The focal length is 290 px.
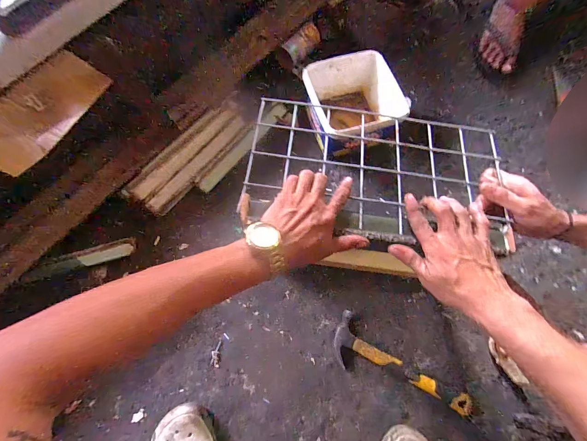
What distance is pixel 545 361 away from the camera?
0.292 m

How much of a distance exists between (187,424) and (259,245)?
35.8cm

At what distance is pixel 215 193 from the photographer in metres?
0.658

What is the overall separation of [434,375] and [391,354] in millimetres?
87

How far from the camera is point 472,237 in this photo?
1.218ft

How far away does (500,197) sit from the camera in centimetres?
42.6

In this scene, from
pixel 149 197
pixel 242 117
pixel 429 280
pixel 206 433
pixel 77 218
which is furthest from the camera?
pixel 242 117

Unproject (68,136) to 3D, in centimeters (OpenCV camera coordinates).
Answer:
(-40.3, -15.0, 51.1)

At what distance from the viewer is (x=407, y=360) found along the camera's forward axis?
56.2 cm

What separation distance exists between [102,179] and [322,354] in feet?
1.817

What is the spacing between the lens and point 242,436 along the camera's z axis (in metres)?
0.515

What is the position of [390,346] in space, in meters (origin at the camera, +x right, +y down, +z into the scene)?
(0.193, 0.250, 0.570)

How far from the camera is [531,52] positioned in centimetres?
68.3

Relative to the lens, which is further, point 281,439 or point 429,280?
point 281,439

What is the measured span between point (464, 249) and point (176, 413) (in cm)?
51.9

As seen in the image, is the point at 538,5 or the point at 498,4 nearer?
the point at 538,5

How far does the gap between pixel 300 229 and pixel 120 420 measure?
0.484m

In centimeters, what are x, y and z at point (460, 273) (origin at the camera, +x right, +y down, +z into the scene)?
(20.6, 6.5, 35.3)

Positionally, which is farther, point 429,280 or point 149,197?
point 149,197

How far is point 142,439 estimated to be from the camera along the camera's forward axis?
19.75 inches

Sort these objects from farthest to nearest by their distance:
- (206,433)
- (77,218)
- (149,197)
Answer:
(149,197) > (77,218) > (206,433)

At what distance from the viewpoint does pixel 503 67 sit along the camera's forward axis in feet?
2.394

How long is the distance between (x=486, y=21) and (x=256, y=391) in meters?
1.024
